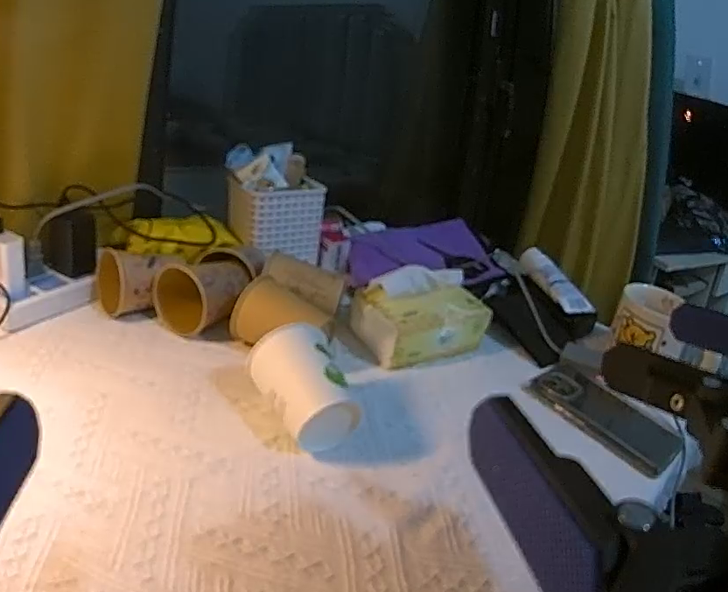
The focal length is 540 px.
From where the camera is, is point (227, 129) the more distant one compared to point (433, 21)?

no

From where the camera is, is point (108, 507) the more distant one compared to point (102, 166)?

no

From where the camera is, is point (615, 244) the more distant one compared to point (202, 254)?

yes

